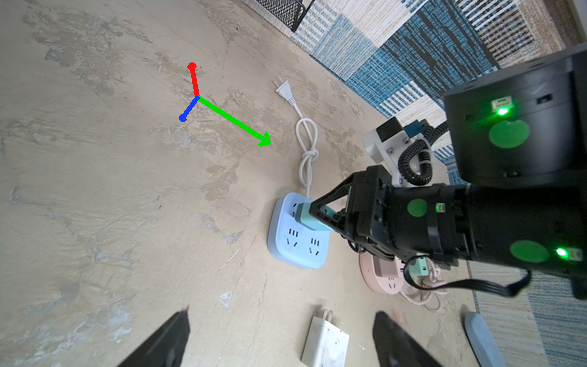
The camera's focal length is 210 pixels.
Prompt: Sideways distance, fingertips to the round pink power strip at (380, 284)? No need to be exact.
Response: right: 8 inches

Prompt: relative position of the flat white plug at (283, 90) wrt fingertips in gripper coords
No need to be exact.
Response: right: 0 inches, up: 2 inches, forward: 14 inches

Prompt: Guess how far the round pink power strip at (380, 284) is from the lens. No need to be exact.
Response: about 16 inches

